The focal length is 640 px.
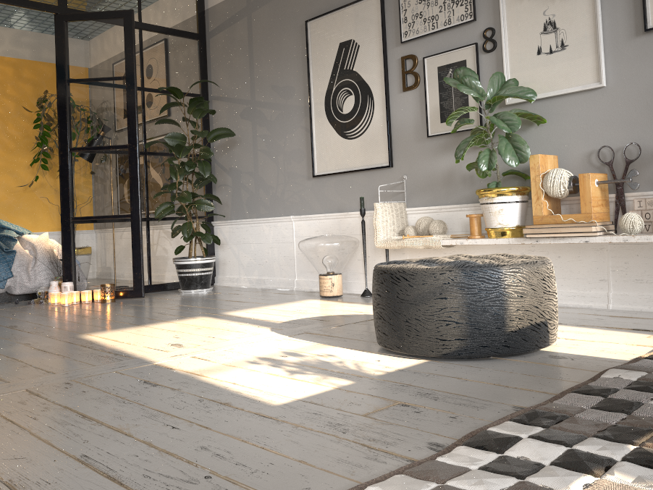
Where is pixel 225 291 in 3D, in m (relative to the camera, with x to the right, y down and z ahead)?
(-0.84, 0.38, 5.41)

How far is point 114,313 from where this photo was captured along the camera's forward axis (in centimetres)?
426

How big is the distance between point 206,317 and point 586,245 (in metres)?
2.19

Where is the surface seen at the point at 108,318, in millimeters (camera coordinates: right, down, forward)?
(-1345, 452, 4023)

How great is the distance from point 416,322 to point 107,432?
3.64ft

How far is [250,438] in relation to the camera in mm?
1592

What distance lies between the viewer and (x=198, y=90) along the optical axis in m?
5.98

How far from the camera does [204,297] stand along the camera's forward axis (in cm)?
502

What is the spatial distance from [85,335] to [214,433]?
6.56 ft

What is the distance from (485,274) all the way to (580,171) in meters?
1.50

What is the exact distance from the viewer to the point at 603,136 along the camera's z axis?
3314mm

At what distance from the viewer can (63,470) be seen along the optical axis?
145 cm

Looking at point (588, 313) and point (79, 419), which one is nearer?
point (79, 419)

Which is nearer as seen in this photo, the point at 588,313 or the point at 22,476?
the point at 22,476

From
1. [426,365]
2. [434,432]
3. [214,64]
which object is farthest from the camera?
[214,64]

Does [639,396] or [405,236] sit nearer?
[639,396]

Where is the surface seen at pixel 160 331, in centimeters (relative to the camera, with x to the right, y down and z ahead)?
(-86, 45, 337)

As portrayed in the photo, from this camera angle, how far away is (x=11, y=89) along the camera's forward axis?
7358 millimetres

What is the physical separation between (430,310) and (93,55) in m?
3.99

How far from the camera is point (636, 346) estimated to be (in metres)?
2.41

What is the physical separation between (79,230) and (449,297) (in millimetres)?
3753

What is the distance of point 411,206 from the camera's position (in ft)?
14.1

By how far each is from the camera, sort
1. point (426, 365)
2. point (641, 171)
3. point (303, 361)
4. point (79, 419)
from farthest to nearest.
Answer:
point (641, 171)
point (303, 361)
point (426, 365)
point (79, 419)
